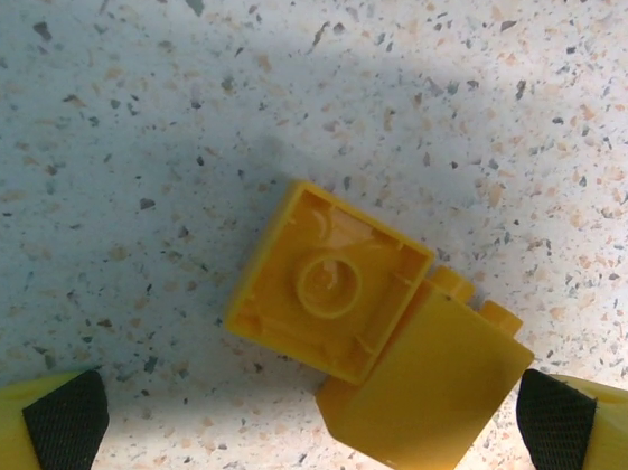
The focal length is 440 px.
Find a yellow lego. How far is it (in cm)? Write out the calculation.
Pixel: (451, 362)
Edge pixels: (368, 455), (472, 310)
Span in the image = √((472 − 368)² + (455 − 310)²) = 178 px
Real span ≈ 3.8 cm
Depth = focal length × real span ÷ span in the image = 440 × 3.8 ÷ 178 = 9.4 cm
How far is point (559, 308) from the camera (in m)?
0.11
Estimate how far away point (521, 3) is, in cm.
9.5
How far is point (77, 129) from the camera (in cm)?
8.2
